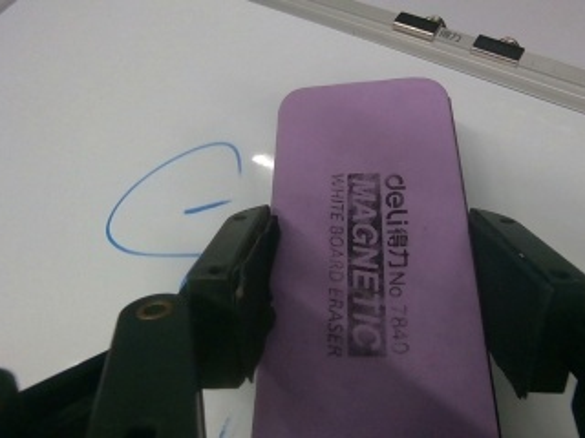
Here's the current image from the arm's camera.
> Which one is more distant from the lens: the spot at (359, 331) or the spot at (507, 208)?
Probably the spot at (507, 208).
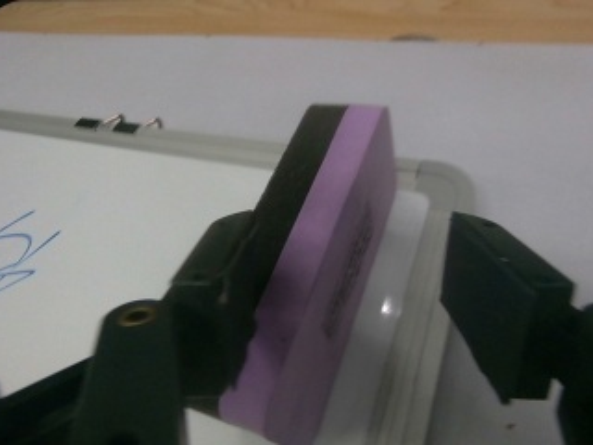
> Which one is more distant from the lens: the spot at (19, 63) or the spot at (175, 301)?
Probably the spot at (19, 63).
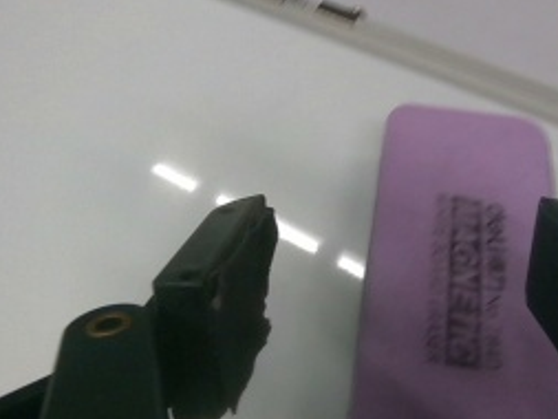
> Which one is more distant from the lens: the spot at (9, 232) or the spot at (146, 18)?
Probably the spot at (146, 18).
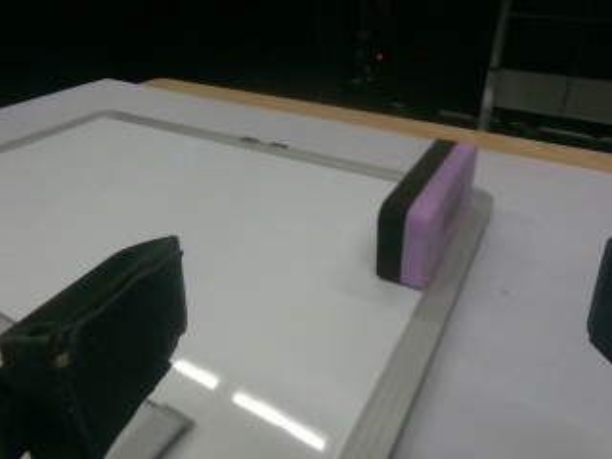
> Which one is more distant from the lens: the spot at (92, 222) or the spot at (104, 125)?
Probably the spot at (104, 125).
